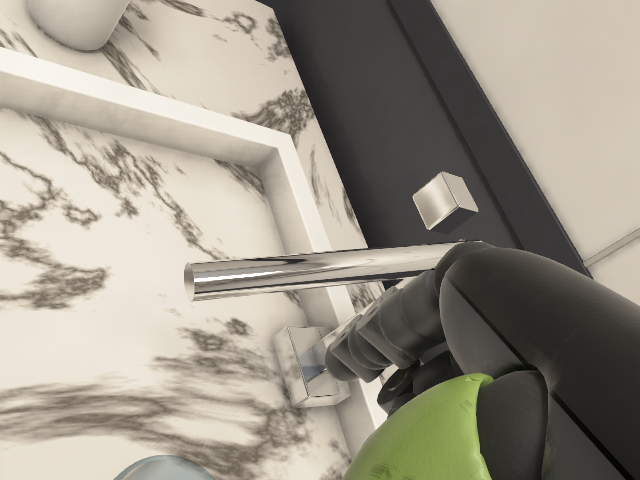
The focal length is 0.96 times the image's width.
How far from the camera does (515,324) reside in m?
0.10

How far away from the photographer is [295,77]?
77.1cm

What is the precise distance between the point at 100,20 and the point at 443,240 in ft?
1.24

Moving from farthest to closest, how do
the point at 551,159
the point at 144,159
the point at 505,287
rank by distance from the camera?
the point at 551,159
the point at 144,159
the point at 505,287

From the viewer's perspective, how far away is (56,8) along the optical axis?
50.7cm

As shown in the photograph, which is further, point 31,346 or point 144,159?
point 144,159

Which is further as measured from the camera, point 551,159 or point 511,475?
point 551,159

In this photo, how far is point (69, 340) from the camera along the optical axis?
0.38 meters

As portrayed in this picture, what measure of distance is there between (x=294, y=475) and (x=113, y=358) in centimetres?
15.1

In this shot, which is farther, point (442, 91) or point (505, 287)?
point (442, 91)

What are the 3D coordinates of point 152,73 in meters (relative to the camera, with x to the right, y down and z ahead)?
(-0.161, -0.160, 0.590)

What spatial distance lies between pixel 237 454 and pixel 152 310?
0.380ft

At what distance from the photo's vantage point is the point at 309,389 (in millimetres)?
459

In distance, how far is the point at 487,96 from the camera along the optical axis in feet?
1.99

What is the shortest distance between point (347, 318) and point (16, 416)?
0.852ft

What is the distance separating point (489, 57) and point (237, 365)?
390 mm

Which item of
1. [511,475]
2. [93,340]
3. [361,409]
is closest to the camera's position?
[511,475]

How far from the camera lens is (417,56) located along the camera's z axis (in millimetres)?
680

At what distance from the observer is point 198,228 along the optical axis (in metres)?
0.51

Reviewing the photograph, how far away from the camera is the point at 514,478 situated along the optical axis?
8.0 cm

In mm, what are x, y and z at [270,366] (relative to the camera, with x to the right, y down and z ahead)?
(-38, 98, 477)

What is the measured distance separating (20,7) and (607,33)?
19.78 inches

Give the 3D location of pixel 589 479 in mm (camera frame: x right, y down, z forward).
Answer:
(30, 27, 69)
